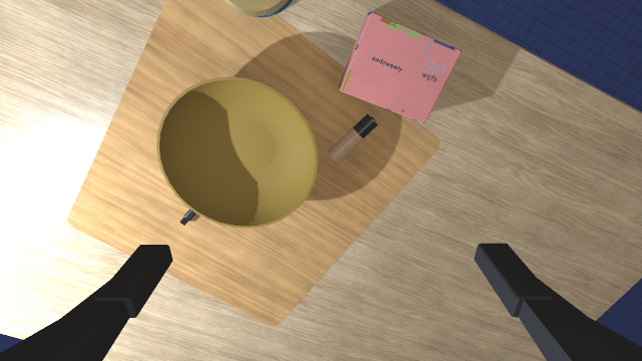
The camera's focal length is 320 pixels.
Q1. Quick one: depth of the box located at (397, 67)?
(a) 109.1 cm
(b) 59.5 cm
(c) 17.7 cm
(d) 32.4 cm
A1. d

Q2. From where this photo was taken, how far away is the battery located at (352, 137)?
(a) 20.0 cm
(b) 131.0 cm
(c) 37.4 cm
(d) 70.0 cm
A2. c

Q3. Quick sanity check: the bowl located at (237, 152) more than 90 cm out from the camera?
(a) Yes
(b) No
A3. b

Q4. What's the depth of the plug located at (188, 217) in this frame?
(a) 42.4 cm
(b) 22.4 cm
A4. a

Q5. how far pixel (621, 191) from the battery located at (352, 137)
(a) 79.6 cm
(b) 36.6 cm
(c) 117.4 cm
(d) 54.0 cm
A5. b

